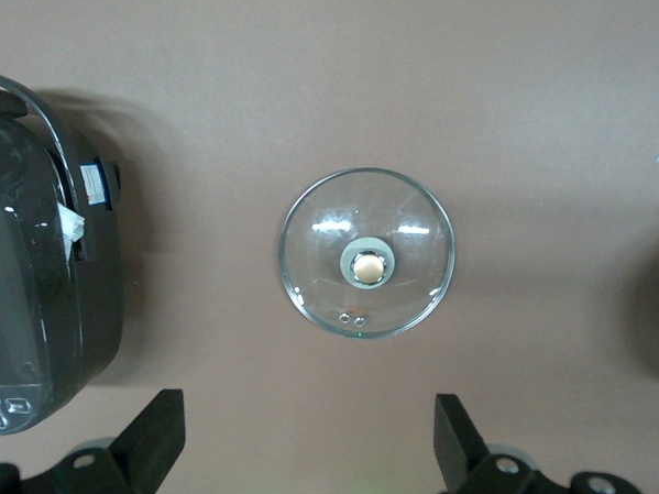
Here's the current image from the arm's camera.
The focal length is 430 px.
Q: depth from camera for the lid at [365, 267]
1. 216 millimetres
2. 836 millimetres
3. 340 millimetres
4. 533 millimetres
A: 4
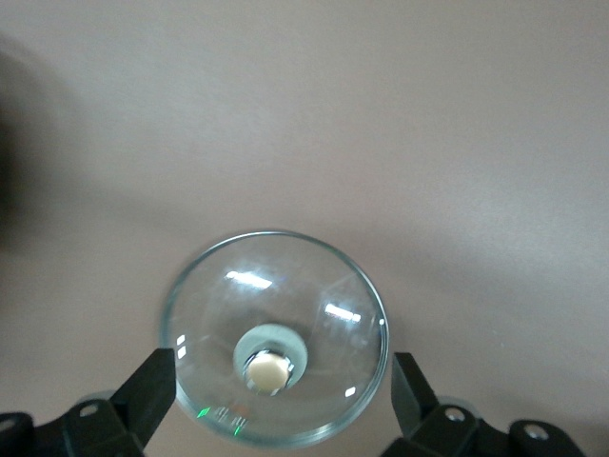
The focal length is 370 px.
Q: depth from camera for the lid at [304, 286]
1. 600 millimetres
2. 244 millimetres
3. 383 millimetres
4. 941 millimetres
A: 3
